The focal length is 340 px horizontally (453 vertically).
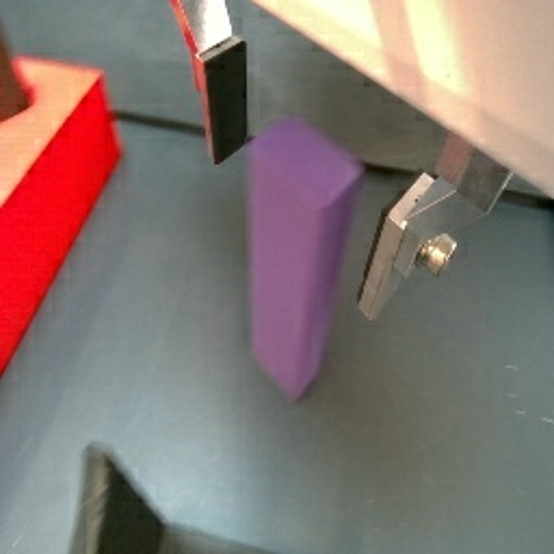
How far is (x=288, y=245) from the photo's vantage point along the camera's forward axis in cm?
11.5

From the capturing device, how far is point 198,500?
15.1 cm

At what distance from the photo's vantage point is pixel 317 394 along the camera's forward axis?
17.6cm

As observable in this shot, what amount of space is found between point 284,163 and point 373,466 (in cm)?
11.7

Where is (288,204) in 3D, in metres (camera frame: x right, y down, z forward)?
(0.006, -0.017, 0.106)

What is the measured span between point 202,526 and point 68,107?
0.644 ft

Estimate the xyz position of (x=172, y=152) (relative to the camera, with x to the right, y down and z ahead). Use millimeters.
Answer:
(-78, -76, 269)

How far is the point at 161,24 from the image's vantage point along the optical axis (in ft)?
0.88

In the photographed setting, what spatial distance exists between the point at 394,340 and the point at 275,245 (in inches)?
4.17

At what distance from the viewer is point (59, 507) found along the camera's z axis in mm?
148

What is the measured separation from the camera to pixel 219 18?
13.2 centimetres

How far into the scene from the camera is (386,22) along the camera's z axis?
67mm

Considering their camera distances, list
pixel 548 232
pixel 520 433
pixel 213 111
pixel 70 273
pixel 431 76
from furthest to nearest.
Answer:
pixel 548 232 → pixel 70 273 → pixel 520 433 → pixel 213 111 → pixel 431 76

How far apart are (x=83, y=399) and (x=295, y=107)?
0.677ft

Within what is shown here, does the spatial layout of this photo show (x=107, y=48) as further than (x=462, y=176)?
Yes

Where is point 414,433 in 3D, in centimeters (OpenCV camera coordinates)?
(7.2, 5.8, 16.8)

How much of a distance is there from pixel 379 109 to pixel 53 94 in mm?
224

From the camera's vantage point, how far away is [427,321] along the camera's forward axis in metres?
0.20

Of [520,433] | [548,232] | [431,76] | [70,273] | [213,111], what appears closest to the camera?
[431,76]

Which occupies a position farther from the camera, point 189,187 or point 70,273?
point 189,187

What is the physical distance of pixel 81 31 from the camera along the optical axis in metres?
0.28

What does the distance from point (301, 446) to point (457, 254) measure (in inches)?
5.80
